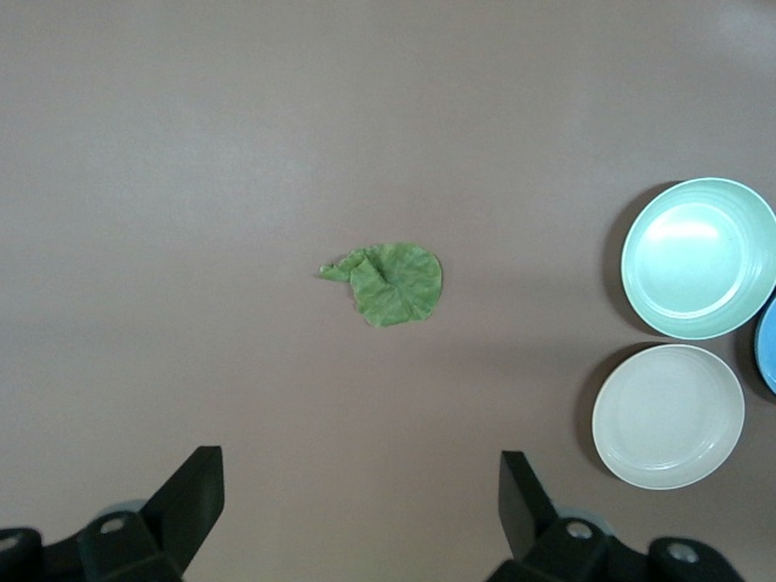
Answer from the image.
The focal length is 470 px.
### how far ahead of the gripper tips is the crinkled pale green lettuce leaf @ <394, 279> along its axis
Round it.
approximately 43 centimeters

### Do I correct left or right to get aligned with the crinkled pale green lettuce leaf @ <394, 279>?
right

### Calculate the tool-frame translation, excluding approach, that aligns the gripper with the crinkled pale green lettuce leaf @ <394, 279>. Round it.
right by 1 centimeter, up by 5 centimeters

